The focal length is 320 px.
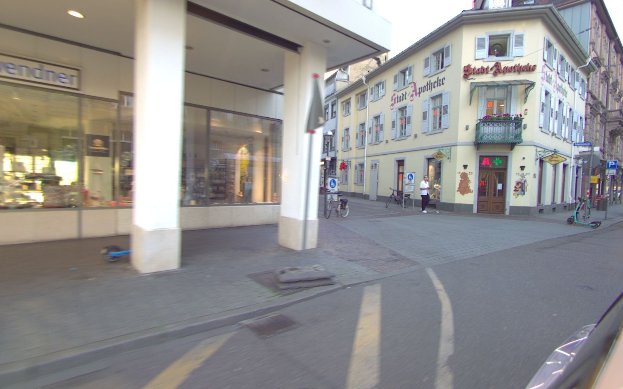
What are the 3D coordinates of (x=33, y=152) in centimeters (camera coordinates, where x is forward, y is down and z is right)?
(1110, -126, -944)

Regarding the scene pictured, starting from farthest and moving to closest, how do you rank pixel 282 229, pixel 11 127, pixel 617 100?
pixel 617 100, pixel 11 127, pixel 282 229

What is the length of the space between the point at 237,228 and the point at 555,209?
20124mm

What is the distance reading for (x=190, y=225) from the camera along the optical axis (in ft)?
28.8

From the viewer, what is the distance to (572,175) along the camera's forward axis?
22.1 meters

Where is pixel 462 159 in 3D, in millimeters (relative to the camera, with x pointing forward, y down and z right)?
(17681, -1630, 8511)

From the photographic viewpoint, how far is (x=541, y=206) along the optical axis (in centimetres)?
1758

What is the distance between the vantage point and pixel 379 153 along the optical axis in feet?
83.5

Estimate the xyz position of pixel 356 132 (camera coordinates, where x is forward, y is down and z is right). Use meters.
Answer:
(30.37, -5.29, 4.66)

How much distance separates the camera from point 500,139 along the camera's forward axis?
53.6 ft

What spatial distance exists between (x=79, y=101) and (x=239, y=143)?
298 inches

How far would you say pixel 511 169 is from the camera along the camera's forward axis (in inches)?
671

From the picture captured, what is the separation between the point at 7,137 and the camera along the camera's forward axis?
35.9 feet

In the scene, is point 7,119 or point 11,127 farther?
point 11,127

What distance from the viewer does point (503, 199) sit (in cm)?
1739

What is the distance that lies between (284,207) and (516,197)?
1514 cm

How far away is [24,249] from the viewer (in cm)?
626

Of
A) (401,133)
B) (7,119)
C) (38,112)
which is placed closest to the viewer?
(38,112)

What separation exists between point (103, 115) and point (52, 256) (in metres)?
4.70

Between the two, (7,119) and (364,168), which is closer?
(7,119)

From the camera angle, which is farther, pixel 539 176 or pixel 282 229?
pixel 539 176

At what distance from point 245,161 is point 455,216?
10.5 meters

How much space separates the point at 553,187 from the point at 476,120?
6.72 metres
